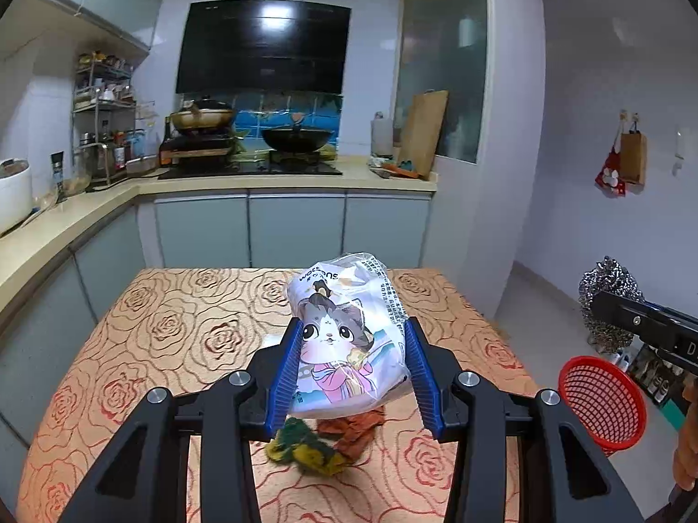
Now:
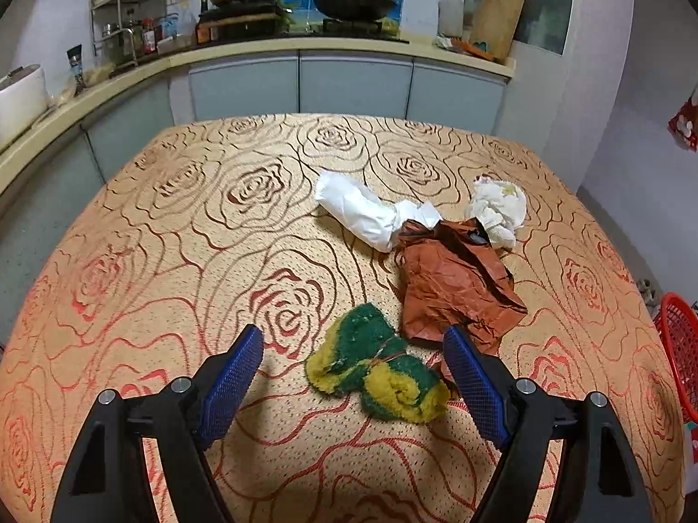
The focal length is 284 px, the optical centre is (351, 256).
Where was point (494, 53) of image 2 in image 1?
[418, 170]
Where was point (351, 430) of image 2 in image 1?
[293, 480]
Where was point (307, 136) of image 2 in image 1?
[255, 292]
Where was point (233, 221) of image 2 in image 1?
[212, 365]
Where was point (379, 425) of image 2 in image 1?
[308, 478]
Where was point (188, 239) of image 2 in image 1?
[183, 376]
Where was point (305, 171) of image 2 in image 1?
[255, 326]
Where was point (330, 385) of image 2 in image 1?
[278, 456]
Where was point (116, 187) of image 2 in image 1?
[114, 323]
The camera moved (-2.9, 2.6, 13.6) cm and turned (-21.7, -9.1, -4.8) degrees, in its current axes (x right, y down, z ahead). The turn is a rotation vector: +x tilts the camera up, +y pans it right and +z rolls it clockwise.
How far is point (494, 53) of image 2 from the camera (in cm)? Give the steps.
Same point in image 1: (418, 170)
Lens distortion: too large to triangulate
Depth by eye ≈ 75.0 cm
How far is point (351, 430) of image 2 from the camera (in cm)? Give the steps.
Same point in image 1: (293, 480)
Lens distortion: too large to triangulate
Depth by eye ≈ 12.1 cm
